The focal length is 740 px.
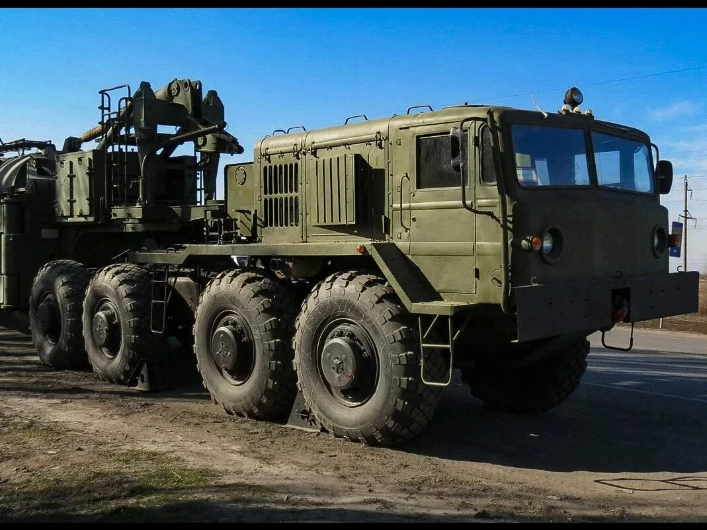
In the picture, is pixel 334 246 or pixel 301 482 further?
pixel 334 246

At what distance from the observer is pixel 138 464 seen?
594 centimetres

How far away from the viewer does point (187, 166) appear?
11.1m

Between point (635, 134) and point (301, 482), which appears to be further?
point (635, 134)

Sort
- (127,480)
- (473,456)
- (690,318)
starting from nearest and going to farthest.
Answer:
1. (127,480)
2. (473,456)
3. (690,318)

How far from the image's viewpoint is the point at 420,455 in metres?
6.39

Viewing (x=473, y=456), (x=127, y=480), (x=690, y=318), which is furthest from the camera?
(x=690, y=318)

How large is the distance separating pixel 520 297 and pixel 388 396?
140cm

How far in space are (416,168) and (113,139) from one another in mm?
5914

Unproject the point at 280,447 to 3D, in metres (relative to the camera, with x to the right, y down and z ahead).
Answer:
(-0.65, 1.62, 6.59)

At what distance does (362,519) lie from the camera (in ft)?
15.4

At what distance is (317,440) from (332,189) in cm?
243

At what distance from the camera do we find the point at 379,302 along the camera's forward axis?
634 centimetres

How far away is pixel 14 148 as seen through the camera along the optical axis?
14391mm

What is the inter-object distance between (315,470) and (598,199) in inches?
134

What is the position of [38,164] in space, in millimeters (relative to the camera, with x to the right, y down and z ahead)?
(-5235, -1663, 12328)

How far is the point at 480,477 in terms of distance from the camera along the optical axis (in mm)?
5801

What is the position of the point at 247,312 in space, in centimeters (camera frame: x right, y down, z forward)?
(-107, 48, 749)

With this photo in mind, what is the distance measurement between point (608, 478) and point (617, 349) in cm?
186

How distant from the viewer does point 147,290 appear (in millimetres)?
9336

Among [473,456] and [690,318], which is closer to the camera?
[473,456]

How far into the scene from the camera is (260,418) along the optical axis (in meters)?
7.61

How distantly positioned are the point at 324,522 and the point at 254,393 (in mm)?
2992
